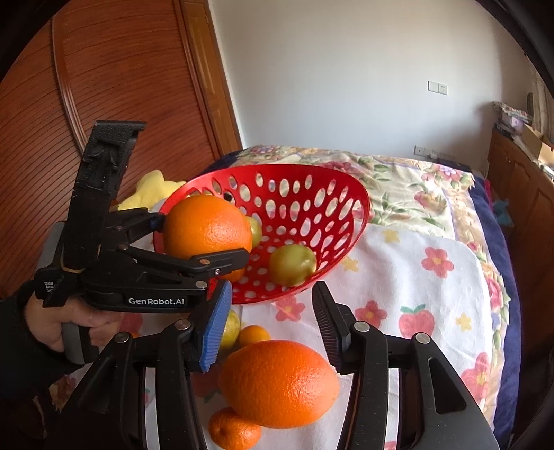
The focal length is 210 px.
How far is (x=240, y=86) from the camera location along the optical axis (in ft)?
5.800

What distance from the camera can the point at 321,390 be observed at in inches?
4.42

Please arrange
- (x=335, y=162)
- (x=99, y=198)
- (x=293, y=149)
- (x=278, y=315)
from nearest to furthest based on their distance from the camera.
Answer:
(x=99, y=198)
(x=278, y=315)
(x=335, y=162)
(x=293, y=149)

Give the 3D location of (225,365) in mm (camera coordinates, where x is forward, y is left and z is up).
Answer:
(137, 35, -104)

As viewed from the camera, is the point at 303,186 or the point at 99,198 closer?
the point at 99,198

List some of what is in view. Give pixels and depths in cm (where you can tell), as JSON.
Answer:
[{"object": "green fruit", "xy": [230, 325]}, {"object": "flowered quilt", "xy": [398, 183], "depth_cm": 83.7}, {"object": "wooden wardrobe", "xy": [121, 87], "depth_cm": 57.8}, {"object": "white floral cloth", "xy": [416, 277], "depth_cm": 22.1}]

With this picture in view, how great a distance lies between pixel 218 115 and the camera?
180.6 cm

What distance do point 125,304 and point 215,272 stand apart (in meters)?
0.069

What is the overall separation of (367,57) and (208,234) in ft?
6.046

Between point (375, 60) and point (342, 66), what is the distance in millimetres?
284

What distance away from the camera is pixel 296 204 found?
0.322 metres

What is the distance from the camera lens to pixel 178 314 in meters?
0.246

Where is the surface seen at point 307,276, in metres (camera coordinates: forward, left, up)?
(0.228, -0.040, -0.052)

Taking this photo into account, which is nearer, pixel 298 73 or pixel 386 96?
pixel 386 96

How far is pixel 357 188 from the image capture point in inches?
8.58

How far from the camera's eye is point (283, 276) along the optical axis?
0.229 metres

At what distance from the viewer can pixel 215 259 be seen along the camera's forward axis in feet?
0.494

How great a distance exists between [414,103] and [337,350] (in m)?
1.921
